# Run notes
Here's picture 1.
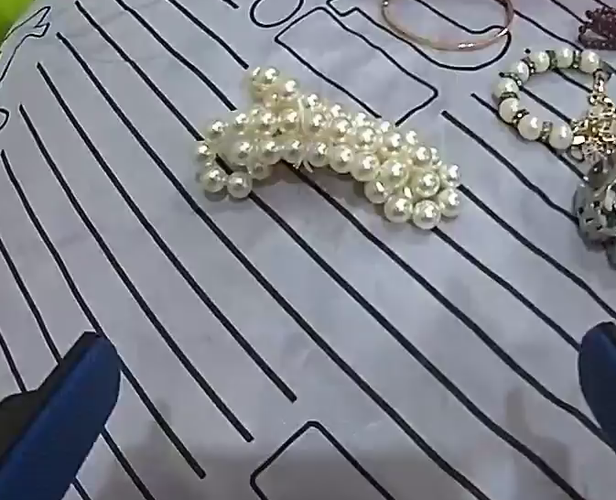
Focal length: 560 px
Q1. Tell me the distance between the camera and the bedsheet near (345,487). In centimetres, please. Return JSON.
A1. {"result_cm": 15.5}

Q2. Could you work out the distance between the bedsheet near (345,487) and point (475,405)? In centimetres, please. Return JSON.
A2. {"result_cm": 4.5}

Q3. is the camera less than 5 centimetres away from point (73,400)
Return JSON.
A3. {"result": false}

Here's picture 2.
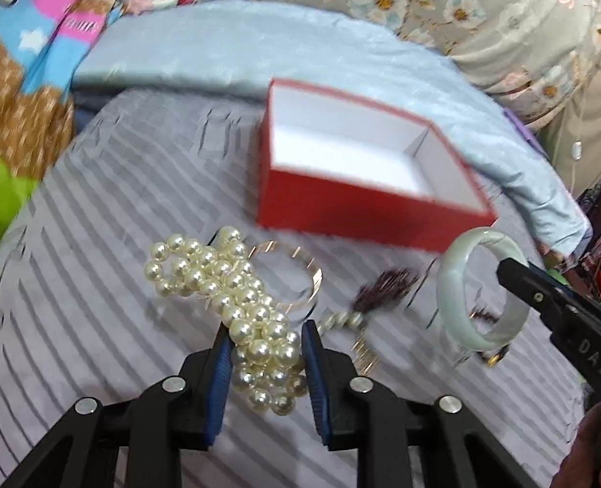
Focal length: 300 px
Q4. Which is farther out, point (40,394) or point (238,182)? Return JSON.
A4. {"result": "point (238,182)"}

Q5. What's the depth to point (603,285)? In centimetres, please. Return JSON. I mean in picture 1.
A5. {"result_cm": 16.9}

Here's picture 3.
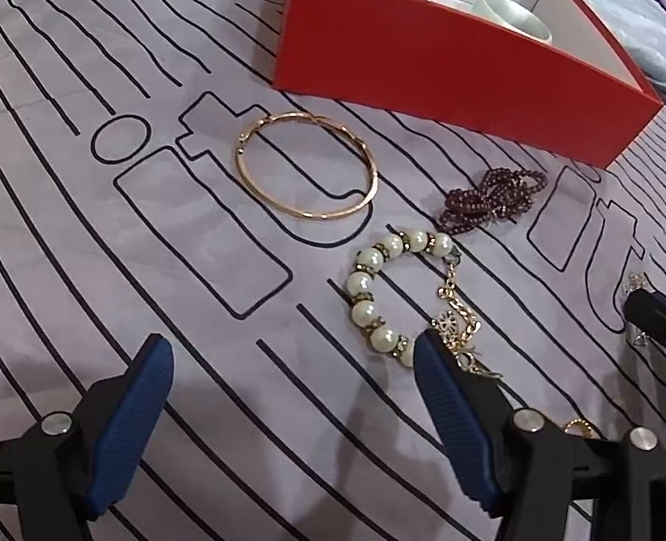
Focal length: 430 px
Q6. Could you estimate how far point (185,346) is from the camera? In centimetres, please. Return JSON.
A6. {"result_cm": 13.4}

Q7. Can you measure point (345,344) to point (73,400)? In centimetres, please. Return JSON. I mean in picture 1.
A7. {"result_cm": 9.6}

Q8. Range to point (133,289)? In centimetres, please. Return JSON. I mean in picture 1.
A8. {"result_cm": 19.5}

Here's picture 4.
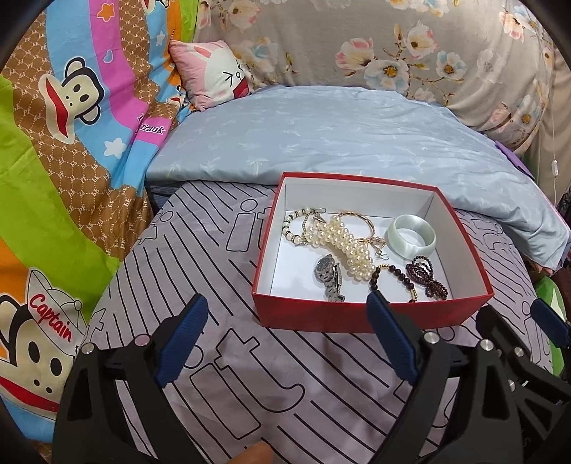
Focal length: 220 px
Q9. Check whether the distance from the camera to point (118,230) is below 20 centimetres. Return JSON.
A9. {"result": false}

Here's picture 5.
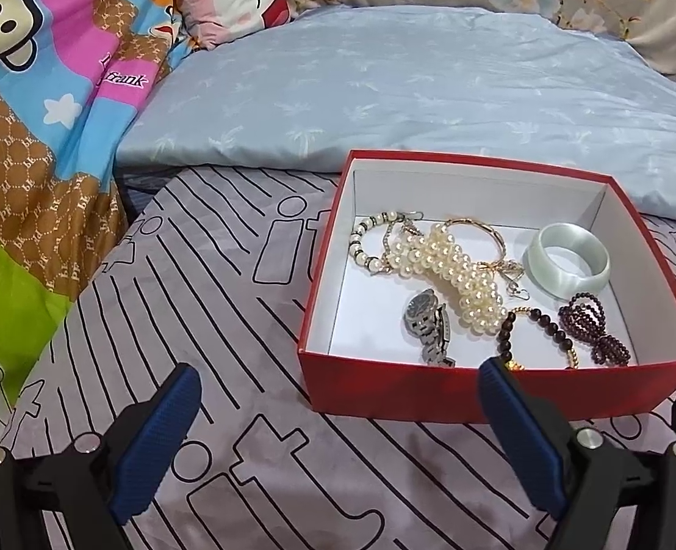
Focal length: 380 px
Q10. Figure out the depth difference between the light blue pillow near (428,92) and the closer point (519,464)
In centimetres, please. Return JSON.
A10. {"result_cm": 36.5}

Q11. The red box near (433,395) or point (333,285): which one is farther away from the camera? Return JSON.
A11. {"result": "point (333,285)"}

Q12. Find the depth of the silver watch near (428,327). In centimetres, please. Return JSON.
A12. {"result_cm": 23.2}

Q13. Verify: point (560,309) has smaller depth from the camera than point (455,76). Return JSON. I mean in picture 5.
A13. {"result": true}

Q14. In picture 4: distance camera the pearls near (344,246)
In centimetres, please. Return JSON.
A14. {"result_cm": 24.5}

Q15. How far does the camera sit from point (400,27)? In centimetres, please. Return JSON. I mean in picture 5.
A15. {"result_cm": 73.2}

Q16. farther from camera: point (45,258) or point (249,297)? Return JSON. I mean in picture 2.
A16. {"result": "point (45,258)"}

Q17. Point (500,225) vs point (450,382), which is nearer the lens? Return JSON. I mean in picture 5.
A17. {"result": "point (450,382)"}

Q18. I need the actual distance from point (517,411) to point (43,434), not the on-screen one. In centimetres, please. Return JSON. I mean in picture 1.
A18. {"result_cm": 12.9}

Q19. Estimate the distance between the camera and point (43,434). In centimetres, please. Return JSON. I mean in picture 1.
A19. {"result_cm": 8.5}

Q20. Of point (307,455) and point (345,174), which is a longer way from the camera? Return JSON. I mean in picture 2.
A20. {"result": "point (345,174)"}

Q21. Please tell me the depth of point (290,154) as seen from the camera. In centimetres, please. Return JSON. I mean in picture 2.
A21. {"result_cm": 32.5}

